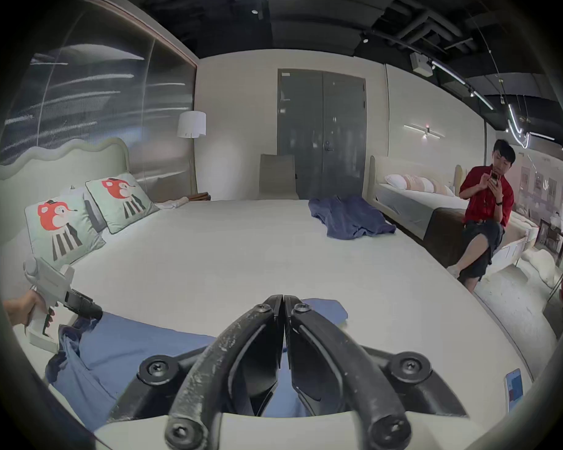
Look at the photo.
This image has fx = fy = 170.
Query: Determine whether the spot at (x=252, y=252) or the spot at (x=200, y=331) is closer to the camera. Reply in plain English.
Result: The spot at (x=200, y=331) is closer.
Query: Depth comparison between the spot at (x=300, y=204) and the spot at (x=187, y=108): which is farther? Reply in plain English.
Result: The spot at (x=187, y=108) sits farther back.
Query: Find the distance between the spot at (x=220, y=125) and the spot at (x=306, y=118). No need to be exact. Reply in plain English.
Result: The distance is about 133 cm.
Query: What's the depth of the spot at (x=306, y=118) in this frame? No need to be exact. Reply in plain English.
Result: The camera is 232 cm from the spot at (x=306, y=118).
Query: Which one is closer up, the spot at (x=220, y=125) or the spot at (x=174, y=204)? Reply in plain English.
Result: Pretty sure it's the spot at (x=174, y=204).
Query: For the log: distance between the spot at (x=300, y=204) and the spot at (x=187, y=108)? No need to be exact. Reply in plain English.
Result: Around 252 cm.
